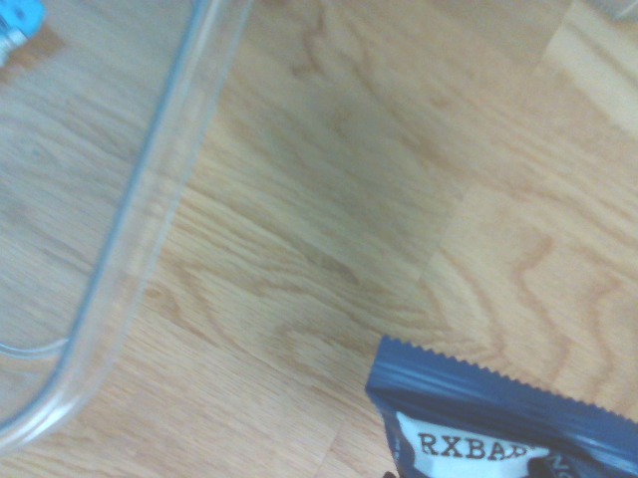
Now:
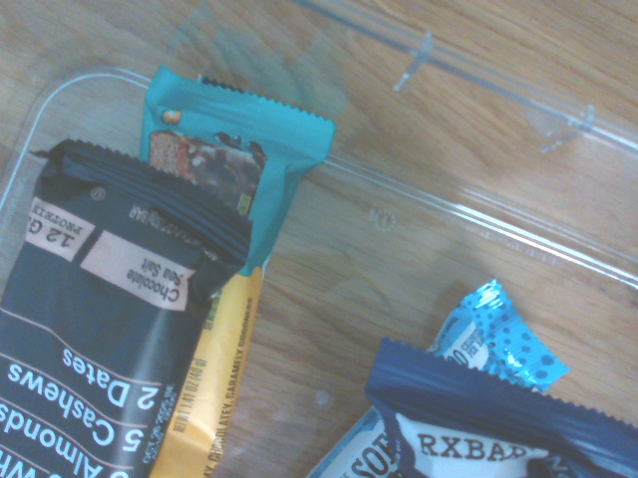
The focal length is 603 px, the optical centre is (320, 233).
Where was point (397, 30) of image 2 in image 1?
out of view
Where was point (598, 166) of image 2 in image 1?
out of view
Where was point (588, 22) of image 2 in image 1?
out of view
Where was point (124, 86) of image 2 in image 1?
out of view
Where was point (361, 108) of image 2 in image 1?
out of view
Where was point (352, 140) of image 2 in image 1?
out of view
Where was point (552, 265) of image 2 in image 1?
out of view
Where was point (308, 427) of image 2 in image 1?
out of view
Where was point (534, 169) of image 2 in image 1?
out of view
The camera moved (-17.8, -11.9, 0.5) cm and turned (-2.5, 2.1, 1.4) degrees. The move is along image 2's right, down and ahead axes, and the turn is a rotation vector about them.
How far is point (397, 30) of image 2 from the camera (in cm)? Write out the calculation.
Same point in image 1: out of view, so can't triangulate
Depth by eye ≈ 20.1 cm
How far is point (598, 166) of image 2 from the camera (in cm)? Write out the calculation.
Same point in image 1: out of view, so can't triangulate
Depth by eye ≈ 21.3 cm
